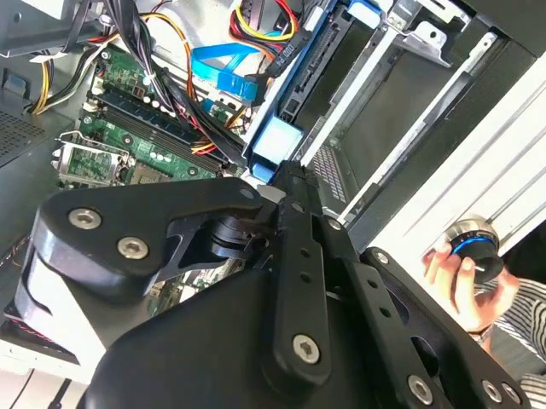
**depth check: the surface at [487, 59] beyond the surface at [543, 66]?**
No.

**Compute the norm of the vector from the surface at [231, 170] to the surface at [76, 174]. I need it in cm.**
17.9

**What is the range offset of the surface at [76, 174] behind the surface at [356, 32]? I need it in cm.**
20.1

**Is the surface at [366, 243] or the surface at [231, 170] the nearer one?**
surface at [366, 243]

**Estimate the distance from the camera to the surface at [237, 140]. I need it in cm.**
28.7

